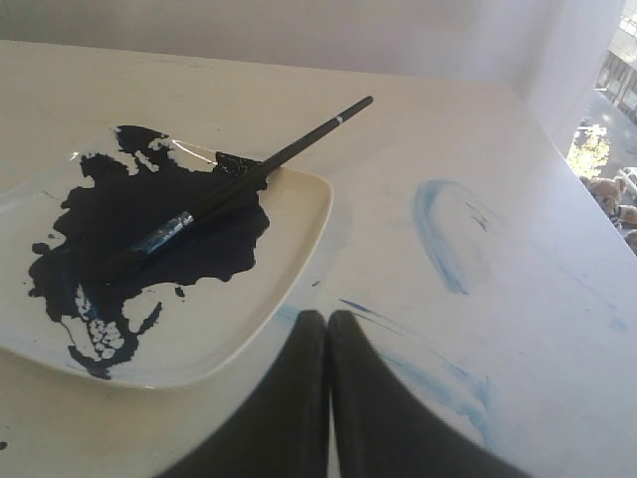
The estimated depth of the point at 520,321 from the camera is 338mm.
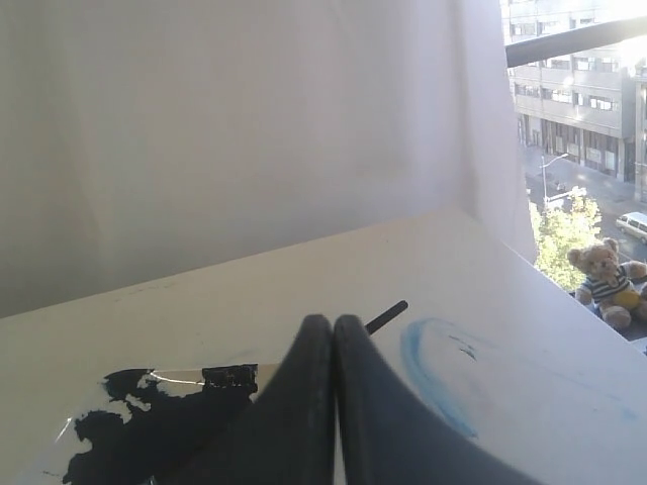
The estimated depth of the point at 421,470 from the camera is 60mm.
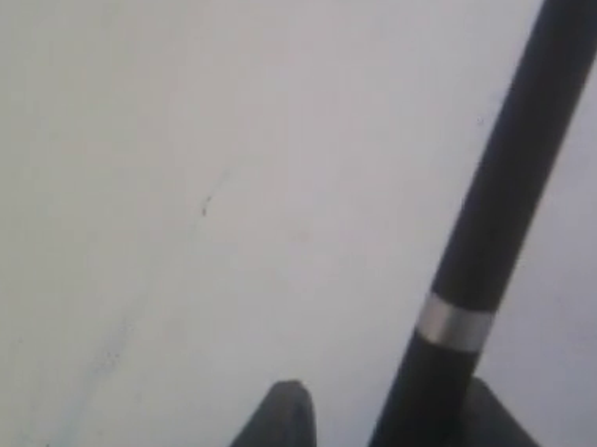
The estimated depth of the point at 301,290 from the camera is 180mm.
